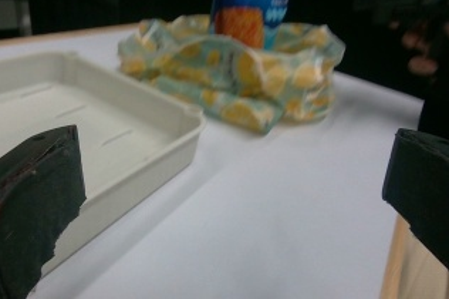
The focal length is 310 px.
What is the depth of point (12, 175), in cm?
6.3
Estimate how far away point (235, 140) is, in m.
0.31
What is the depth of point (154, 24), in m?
0.40
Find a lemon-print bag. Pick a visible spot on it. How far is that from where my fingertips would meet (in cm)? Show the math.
Where the fingertips would meet: pixel (232, 146), depth ≈ 11.2 cm
Lemon-print bag: pixel (253, 87), depth ≈ 34.1 cm
Ahead = object depth - fingertip depth = 34.1 - 11.2 = 22.9 cm
Right of the fingertips ≈ 4.5 cm
Down from the fingertips ≈ -5.1 cm
Total distance = √(ahead² + right² + down²) = √(22.9² + 4.5² + (-5.1)²) = 23.9 cm
